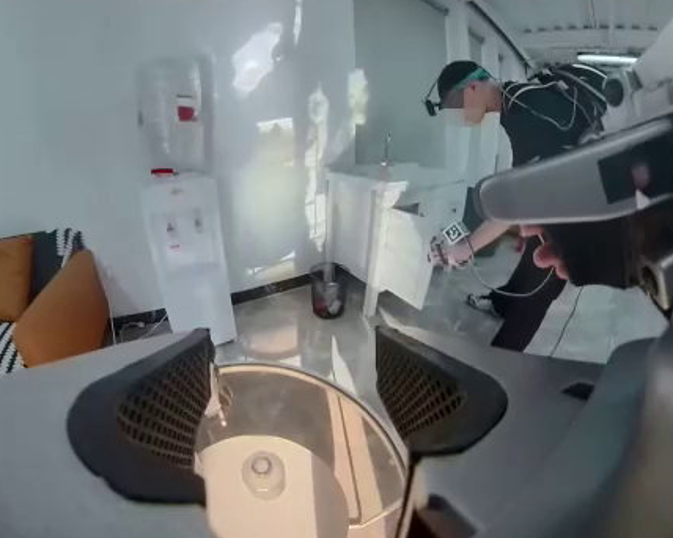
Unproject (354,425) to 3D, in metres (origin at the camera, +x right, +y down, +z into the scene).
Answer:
(0.047, 0.339, 0.498)

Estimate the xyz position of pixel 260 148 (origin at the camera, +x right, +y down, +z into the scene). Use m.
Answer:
(-0.397, -0.634, 1.100)

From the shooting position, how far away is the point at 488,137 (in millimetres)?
2791

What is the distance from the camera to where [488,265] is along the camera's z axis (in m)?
2.06

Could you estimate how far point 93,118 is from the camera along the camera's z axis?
55.5cm

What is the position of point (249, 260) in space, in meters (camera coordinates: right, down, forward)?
(-0.516, -0.040, 1.357)

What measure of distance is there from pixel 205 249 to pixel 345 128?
114.3 centimetres

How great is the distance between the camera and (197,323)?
100.5 centimetres

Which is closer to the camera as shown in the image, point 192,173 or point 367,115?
point 192,173

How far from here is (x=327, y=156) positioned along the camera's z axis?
4.505 ft

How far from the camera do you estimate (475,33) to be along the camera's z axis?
2049mm

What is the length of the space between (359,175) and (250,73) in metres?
0.81

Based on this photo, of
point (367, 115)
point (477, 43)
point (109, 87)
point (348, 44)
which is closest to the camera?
point (109, 87)

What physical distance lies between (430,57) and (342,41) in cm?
130.2

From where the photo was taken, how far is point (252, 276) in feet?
4.66

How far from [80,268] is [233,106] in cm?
108.6

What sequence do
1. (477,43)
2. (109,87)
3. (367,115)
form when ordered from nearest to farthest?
(109,87), (367,115), (477,43)

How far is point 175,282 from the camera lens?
0.86m

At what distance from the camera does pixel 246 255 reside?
4.367 ft

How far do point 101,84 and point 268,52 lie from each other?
85.8 centimetres

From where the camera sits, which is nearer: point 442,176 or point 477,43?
point 442,176

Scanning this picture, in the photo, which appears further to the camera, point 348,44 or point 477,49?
point 477,49

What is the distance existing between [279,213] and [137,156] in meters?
0.82
